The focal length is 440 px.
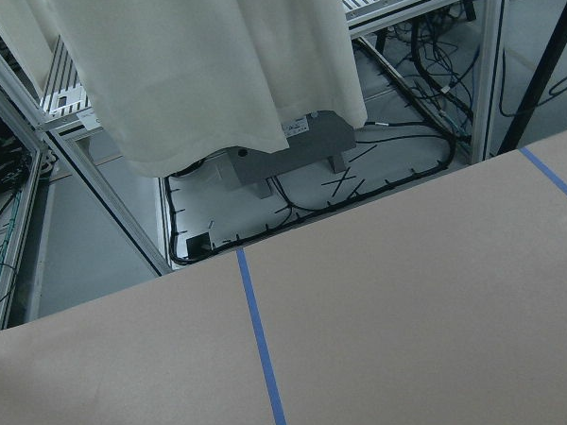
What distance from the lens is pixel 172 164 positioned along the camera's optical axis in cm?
113.9

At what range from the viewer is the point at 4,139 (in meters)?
2.433

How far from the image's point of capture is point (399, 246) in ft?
1.730

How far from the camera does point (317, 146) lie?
1.538 meters

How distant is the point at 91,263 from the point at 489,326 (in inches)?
67.90

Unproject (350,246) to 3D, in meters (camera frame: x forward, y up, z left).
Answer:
(0.545, -0.042, -0.082)

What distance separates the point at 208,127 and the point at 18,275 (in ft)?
4.272

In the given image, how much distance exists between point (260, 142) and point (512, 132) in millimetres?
931

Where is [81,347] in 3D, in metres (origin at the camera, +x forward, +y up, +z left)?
(0.538, -0.166, 0.249)

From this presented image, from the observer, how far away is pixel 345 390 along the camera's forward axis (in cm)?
43.4

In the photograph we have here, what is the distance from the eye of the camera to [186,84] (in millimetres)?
1027

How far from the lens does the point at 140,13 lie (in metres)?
0.901

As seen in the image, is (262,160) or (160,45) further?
(262,160)

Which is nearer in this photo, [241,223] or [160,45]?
[160,45]

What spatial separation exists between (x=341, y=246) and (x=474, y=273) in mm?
153

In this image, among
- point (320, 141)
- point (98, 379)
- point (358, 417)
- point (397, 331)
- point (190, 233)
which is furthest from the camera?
point (190, 233)

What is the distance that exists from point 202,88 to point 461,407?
2.852ft

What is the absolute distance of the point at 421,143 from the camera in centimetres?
165.0

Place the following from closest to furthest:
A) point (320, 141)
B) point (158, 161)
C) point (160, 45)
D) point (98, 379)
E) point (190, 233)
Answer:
1. point (98, 379)
2. point (160, 45)
3. point (158, 161)
4. point (320, 141)
5. point (190, 233)

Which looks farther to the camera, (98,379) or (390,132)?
(390,132)

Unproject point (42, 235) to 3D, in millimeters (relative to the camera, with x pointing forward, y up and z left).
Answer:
(2022, -108, 1120)

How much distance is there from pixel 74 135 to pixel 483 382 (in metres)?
0.999

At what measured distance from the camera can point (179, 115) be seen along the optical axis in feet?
3.531
